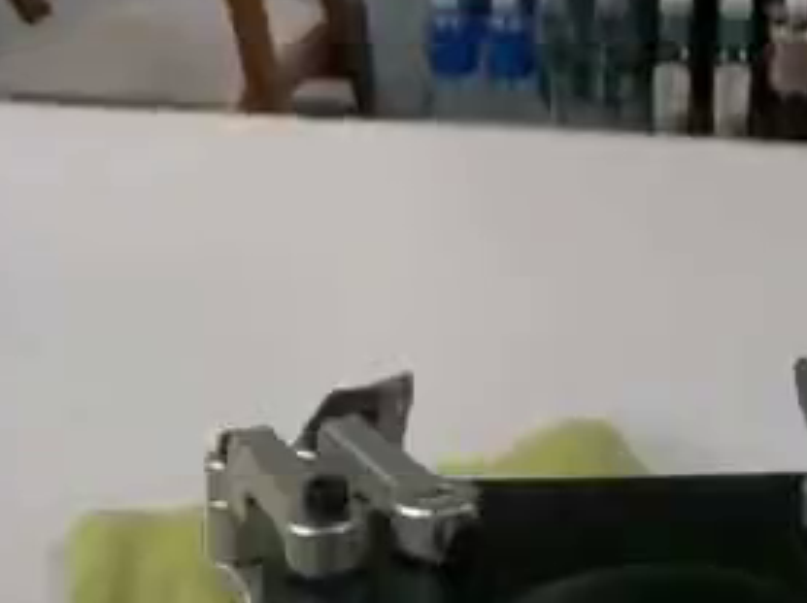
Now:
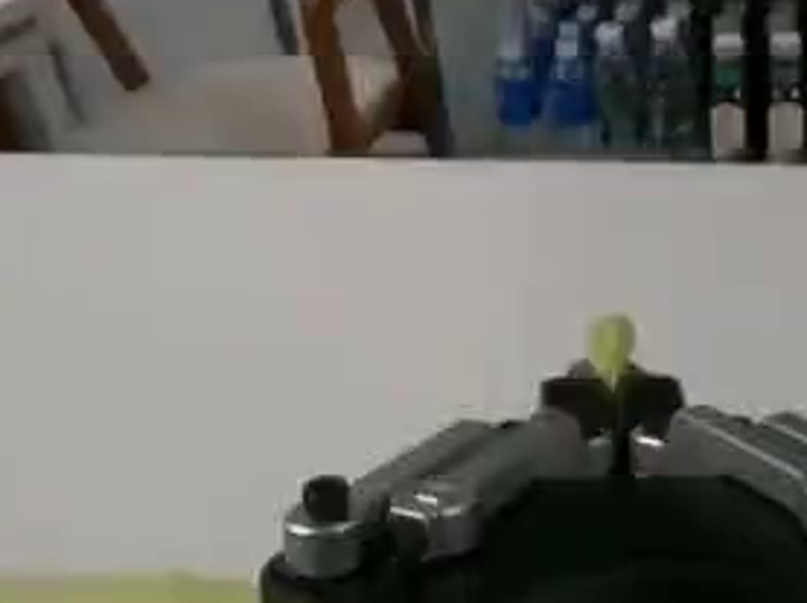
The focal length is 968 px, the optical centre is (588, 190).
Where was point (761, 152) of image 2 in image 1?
[707, 118]
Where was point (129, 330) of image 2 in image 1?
out of view
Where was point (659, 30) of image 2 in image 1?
out of view
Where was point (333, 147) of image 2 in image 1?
[250, 93]
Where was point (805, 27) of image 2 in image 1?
out of view
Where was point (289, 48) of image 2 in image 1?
out of view
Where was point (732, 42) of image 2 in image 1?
out of view
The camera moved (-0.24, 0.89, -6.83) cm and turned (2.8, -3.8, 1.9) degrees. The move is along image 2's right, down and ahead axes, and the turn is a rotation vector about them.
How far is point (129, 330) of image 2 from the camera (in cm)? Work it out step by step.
In image 1: out of view, so can't triangulate
Estimated depth: about 42.2 cm
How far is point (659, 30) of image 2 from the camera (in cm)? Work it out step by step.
In image 1: out of view, so can't triangulate
Estimated depth: about 124.2 cm
